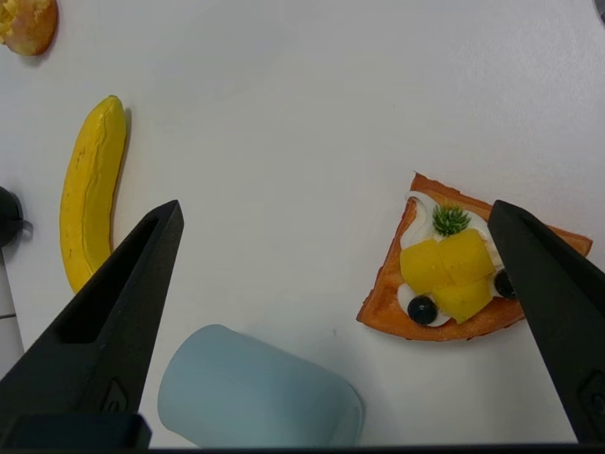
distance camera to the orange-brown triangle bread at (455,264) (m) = 0.17
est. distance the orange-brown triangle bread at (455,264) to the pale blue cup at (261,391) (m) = 0.12
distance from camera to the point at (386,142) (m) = 0.24
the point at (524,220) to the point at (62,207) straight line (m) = 0.37
